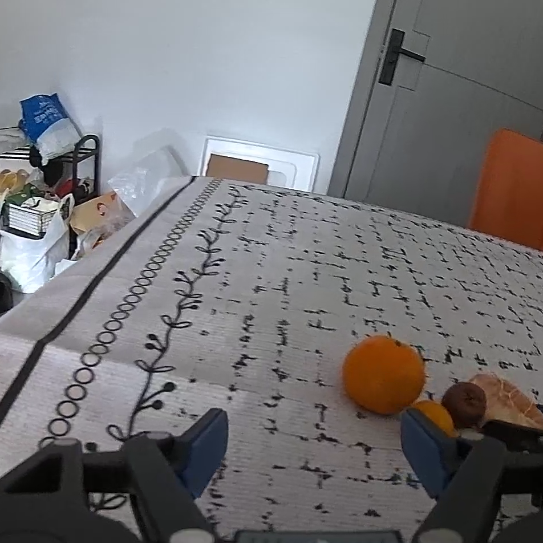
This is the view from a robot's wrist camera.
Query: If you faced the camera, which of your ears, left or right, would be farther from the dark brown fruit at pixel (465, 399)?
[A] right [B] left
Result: [A] right
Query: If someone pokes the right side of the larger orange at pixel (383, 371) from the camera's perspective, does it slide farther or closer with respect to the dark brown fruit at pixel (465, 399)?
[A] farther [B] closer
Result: [A] farther
